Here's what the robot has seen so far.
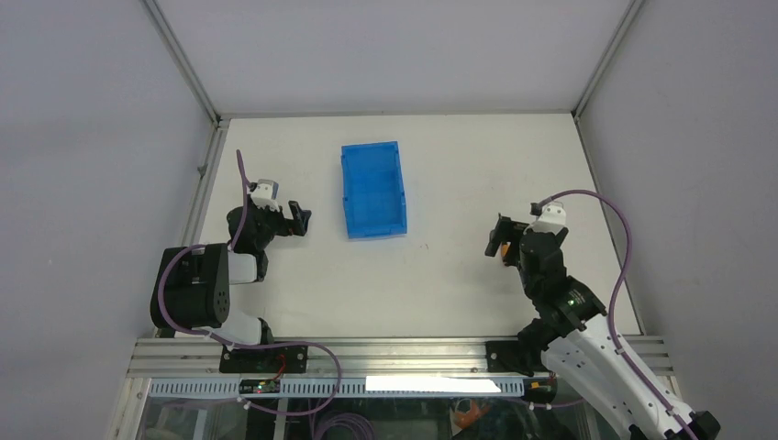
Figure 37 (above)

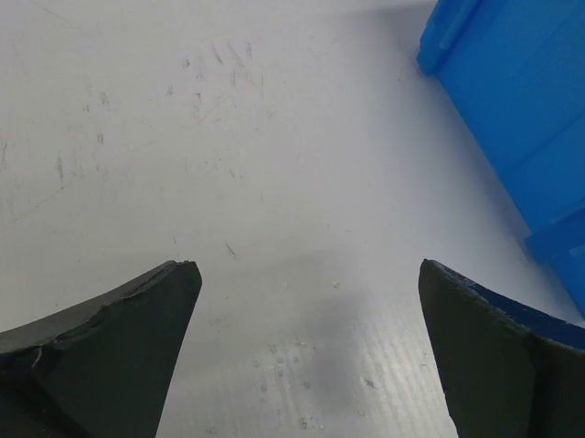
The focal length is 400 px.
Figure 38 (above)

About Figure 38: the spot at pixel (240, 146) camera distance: 22.6 centimeters
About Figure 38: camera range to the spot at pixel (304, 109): 24.0 centimeters
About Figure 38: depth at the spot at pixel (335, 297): 19.7 centimeters
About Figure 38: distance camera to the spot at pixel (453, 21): 22.4 centimeters
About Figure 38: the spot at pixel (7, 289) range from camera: 18.6 centimeters
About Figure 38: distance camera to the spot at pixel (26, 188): 20.6 centimeters
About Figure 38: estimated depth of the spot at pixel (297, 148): 22.9 centimeters
